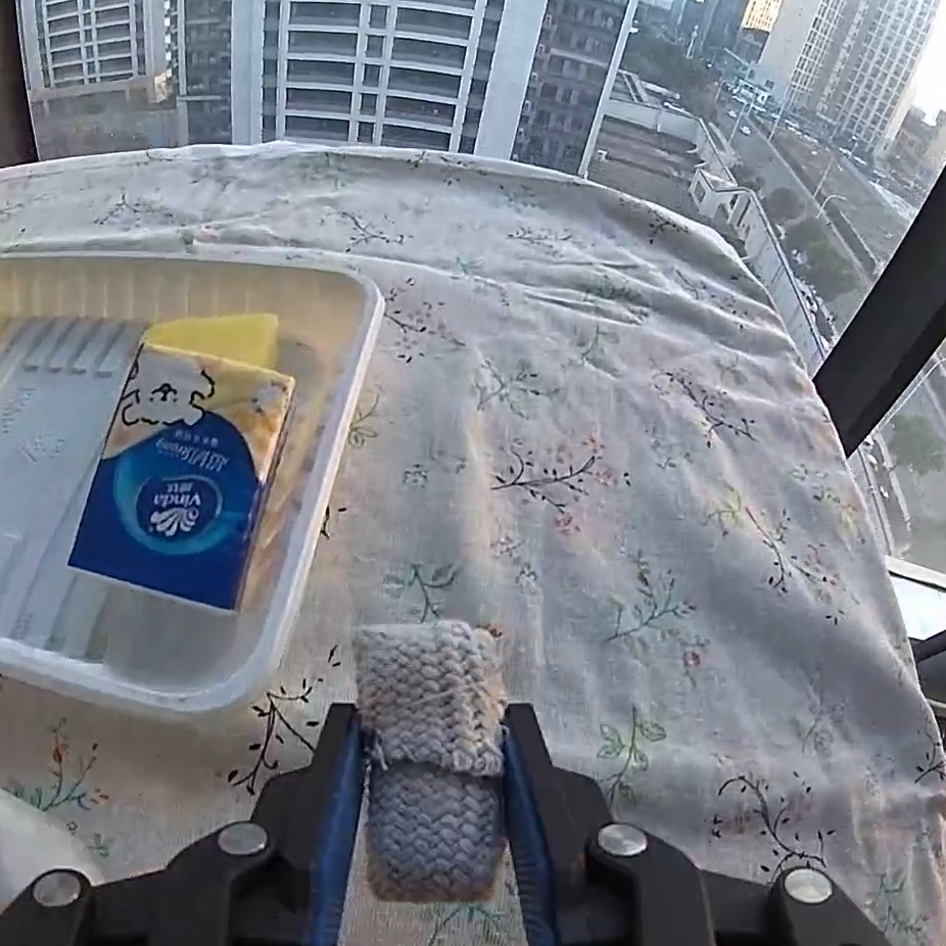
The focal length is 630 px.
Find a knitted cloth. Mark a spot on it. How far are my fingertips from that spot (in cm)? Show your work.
Where the fingertips would meet: pixel (433, 738), depth ≈ 12.9 cm
Knitted cloth: pixel (429, 683), depth ≈ 11.1 cm
Forward = object depth − fingertip depth = 11.1 − 12.9 = -1.8 cm
Right of the fingertips ≈ -0.1 cm
Down from the fingertips ≈ -1.5 cm
Total distance = √(forward² + right² + down²) = √((-1.8)² + (-0.1)² + (-1.5)²) = 2.3 cm
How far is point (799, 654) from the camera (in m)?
0.210
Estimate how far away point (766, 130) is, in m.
0.539
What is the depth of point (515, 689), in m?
0.191
